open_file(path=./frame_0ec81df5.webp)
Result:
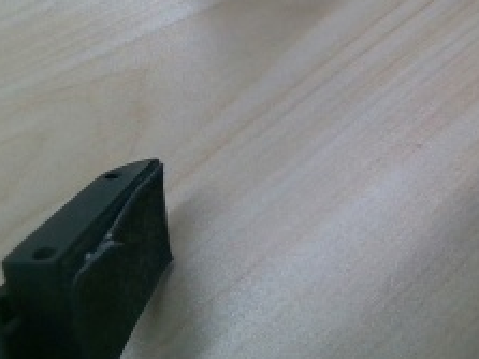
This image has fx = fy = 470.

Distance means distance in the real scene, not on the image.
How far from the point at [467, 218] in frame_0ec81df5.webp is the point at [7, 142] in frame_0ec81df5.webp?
approximately 114 mm
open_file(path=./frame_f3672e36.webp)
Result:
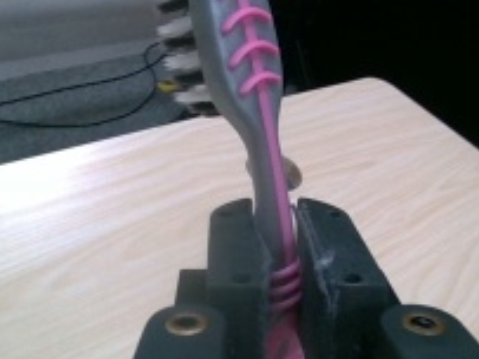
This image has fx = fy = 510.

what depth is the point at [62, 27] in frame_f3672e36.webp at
approximately 1785 mm
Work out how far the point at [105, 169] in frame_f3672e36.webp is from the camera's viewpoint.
approximately 387 mm
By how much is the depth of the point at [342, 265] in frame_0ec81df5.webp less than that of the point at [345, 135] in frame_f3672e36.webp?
409 mm
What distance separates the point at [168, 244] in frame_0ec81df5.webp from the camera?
approximately 106 mm
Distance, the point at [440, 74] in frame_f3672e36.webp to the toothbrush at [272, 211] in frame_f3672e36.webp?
approximately 955 mm
